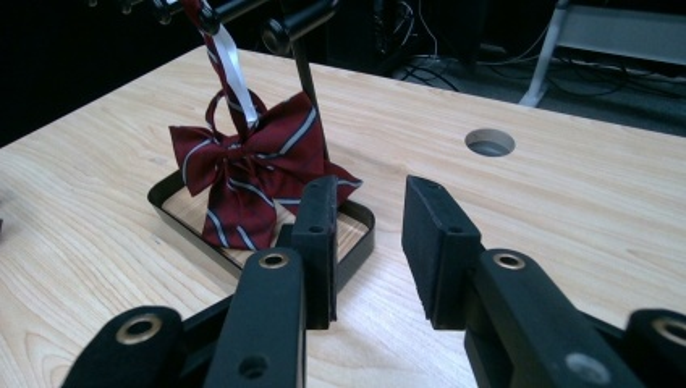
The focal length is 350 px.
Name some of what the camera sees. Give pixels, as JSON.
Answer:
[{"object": "white ribbon", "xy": [235, 68]}]

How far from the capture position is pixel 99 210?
0.354 meters

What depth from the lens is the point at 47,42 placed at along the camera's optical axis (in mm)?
893

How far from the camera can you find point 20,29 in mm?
840

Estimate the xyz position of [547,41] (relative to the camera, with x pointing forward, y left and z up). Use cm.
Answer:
(132.8, -78.1, 58.1)

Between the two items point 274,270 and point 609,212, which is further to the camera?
point 609,212

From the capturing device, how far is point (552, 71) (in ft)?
5.458

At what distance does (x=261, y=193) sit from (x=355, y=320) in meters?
0.118

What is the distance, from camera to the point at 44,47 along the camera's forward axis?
890 millimetres

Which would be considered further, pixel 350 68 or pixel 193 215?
pixel 350 68

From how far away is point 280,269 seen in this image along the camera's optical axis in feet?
0.222

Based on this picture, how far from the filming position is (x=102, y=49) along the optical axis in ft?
3.314

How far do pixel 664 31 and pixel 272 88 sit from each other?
1379 millimetres

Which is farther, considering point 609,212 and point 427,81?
point 427,81

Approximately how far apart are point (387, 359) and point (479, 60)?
6.151 ft

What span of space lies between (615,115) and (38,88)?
76.45 inches

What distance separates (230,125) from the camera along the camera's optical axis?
0.442m

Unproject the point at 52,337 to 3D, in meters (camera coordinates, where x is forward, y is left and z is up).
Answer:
(0.260, 0.216, -0.107)
